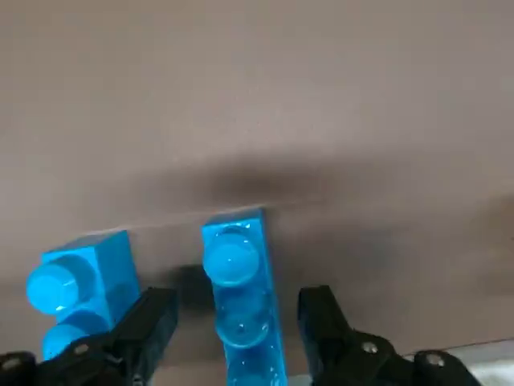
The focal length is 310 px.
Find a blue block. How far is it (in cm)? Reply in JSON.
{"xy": [84, 285], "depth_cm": 15.6}
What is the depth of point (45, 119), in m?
0.196
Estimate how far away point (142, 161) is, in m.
0.197
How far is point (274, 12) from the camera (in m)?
0.184
